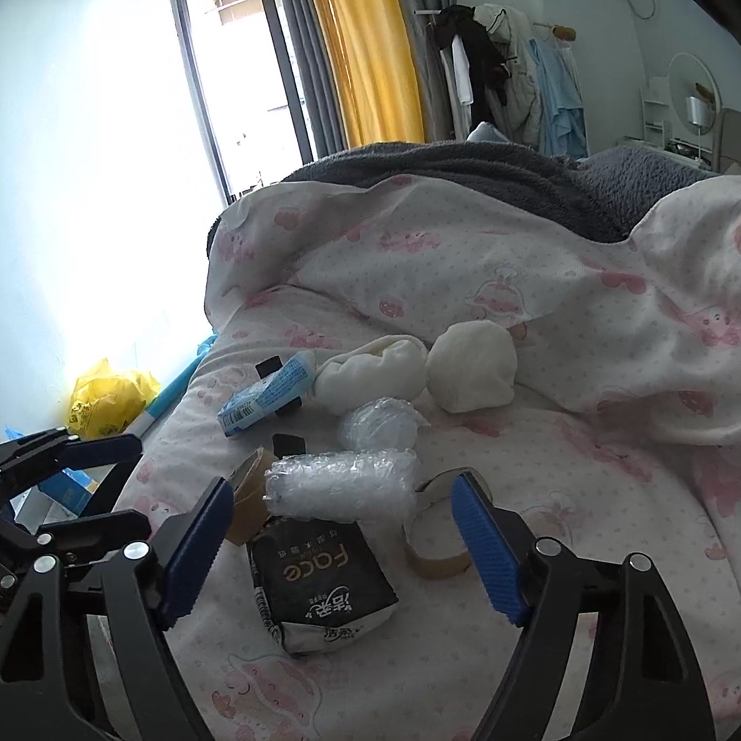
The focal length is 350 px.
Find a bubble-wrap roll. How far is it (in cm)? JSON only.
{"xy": [343, 485], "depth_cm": 14.1}
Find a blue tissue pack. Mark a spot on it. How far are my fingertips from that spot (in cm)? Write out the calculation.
Where the fingertips would meet: at (344, 480), depth ≈ 12.9 cm
Blue tissue pack: at (266, 402), depth ≈ 21.1 cm
Ahead = object depth - fingertip depth = 21.1 - 12.9 = 8.2 cm
Right of the fingertips ≈ -4.7 cm
Down from the fingertips ≈ -2.5 cm
Straight-line distance = sqrt(ahead^2 + right^2 + down^2) = sqrt(8.2^2 + (-4.7)^2 + (-2.5)^2) = 9.8 cm
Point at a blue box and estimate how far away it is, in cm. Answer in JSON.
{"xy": [66, 491], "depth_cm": 61.0}
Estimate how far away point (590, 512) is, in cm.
15.0
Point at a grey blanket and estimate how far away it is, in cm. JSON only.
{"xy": [457, 166], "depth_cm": 32.7}
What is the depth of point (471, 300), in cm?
25.3
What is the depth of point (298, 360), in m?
0.215
